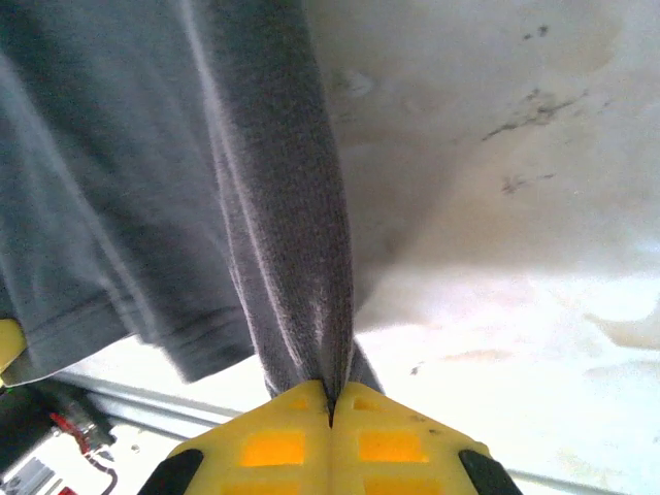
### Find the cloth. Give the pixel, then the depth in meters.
(278,227), 0.10 m

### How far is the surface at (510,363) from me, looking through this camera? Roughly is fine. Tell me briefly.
Close to 0.12 m.

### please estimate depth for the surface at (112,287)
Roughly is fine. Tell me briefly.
Close to 0.17 m.

